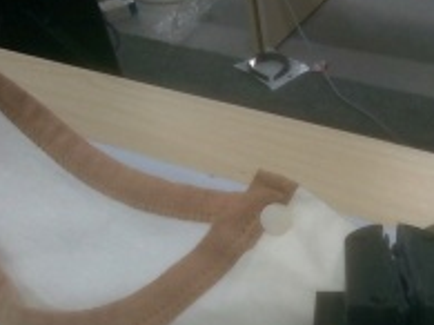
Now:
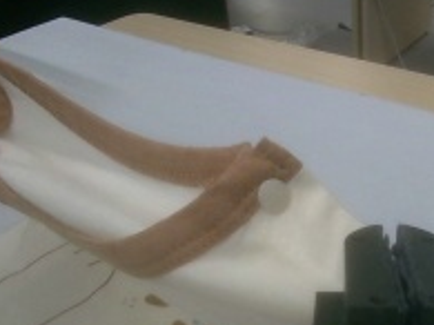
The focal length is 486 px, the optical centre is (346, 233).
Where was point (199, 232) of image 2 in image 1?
moved
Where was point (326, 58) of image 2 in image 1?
[176, 102]
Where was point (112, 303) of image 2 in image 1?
out of view
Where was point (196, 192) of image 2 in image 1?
moved
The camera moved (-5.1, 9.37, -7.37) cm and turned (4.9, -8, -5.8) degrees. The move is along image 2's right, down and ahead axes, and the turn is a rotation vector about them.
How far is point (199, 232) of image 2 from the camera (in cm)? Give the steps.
Same point in image 1: it moved, so can't triangulate
Estimated depth ≈ 14.7 cm
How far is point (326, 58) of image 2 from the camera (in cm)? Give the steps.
Same point in image 1: (176, 102)
Lens distortion: small
With the camera's turn undone = (176, 102) rotated by (-4.9, 8, 5.8) degrees = (263, 137)
Shift in y = 137 − 58 = 79 px
Pixels from centre = 137 − 233 = -96 px
Depth = (focal length × move down − pixels from centre × move ahead) ÷ shift = (486 × 9.37 − (-96) × (-7.37)) ÷ 79 = (4553.82 − 707.52) ÷ 79 = 3846.3 ÷ 79 = 48.7 cm
